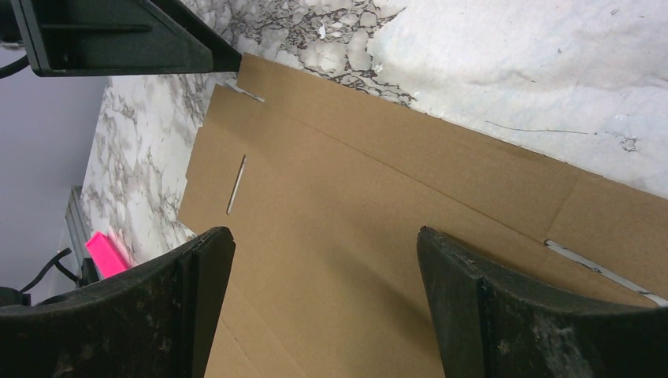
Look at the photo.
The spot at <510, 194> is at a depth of 5.2 in.
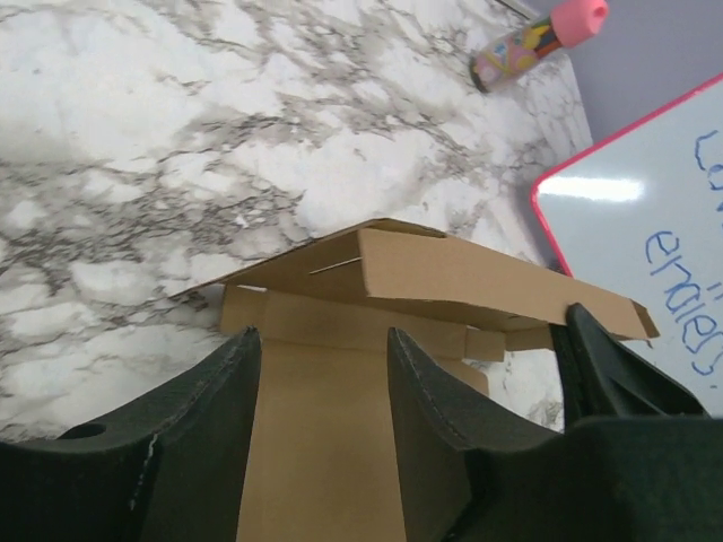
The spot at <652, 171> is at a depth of 20.4 in.
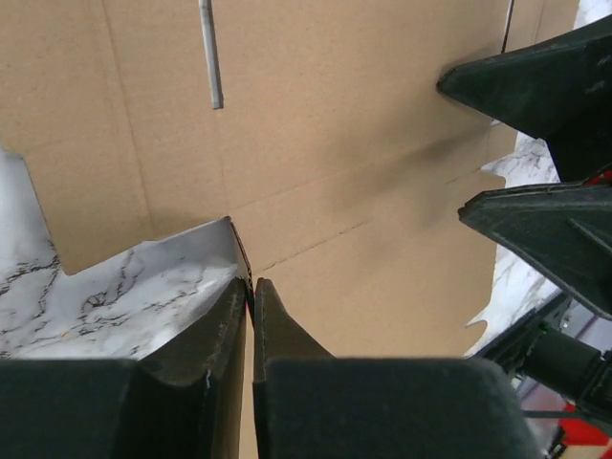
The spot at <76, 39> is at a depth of 4.3 in.
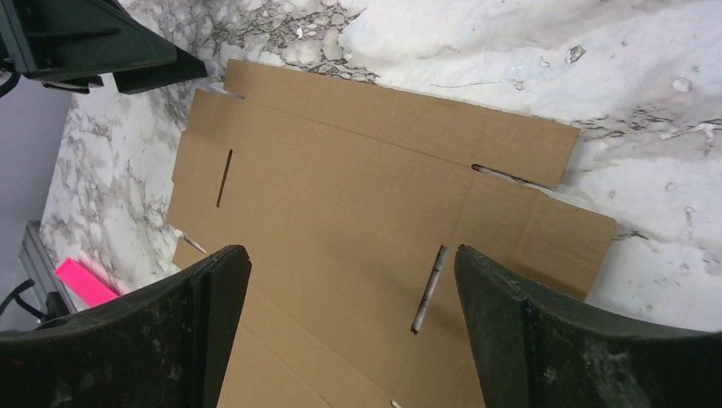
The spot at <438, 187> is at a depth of 7.7 in.
